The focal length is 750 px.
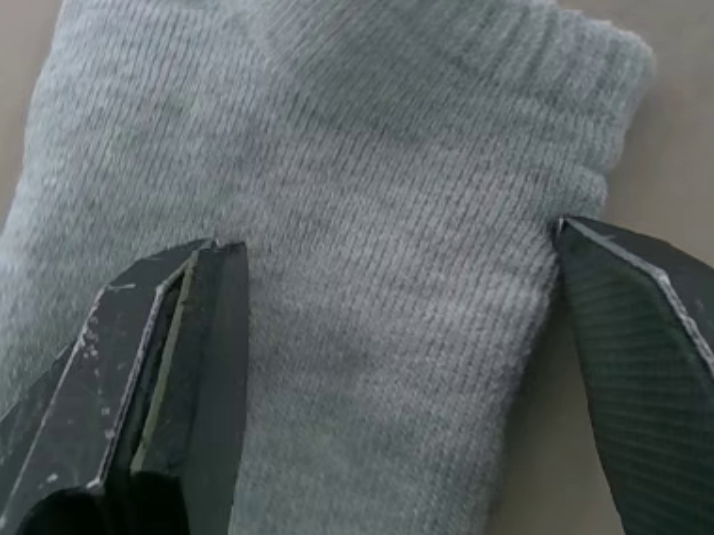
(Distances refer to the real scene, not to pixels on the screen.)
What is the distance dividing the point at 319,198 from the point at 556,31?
40mm

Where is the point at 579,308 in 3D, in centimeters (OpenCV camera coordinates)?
(2.6, 0.5, 9.0)

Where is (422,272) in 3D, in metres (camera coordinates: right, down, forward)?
(0.009, 0.000, 0.099)

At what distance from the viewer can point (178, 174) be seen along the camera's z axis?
104 mm

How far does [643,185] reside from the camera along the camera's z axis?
98 millimetres

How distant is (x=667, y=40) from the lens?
3.97 inches

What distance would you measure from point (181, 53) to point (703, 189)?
0.245 ft

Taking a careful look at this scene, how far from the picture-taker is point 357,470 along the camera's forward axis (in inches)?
3.72

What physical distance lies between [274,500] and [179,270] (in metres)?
0.03

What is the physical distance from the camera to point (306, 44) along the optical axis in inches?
3.99

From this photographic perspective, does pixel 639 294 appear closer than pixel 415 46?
Yes

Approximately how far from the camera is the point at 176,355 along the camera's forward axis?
0.07 m

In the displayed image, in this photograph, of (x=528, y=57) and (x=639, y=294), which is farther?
(x=528, y=57)

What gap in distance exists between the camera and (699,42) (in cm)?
10.1

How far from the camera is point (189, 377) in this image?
6.8 cm

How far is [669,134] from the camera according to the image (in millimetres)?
99

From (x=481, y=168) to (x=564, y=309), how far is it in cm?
2.2

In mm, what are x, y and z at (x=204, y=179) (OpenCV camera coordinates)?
(-22, -13, 104)

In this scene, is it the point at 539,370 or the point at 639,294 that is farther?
the point at 539,370

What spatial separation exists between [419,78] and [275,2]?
0.02m

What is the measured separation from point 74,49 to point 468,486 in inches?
3.30
